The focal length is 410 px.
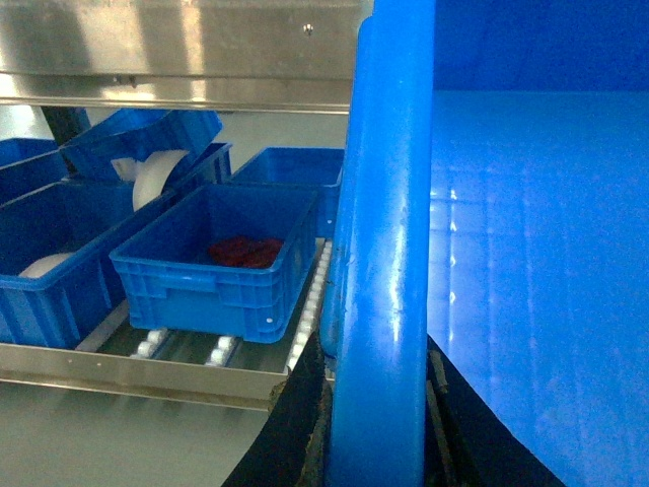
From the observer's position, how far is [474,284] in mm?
237

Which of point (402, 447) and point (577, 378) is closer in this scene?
point (402, 447)

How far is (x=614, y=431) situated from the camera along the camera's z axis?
0.21m

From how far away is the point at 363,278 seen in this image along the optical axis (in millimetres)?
77

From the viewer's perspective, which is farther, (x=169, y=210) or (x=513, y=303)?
(x=169, y=210)

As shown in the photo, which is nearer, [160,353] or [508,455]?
[508,455]

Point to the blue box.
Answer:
(218,266)

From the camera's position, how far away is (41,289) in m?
0.71

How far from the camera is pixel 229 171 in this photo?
1452 millimetres

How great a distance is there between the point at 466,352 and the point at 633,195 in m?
0.15

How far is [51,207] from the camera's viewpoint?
1066mm

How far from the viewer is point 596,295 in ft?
0.76

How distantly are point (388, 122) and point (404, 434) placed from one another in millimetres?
62

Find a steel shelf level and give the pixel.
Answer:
[182,52]

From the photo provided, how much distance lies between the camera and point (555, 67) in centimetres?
25.8

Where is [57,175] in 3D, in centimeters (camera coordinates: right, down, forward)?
(-78.8, -22.0, 116.4)

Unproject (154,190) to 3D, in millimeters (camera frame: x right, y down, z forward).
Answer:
(-459, -158, 1049)

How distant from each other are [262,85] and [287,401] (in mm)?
420

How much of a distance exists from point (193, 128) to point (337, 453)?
132.3 cm
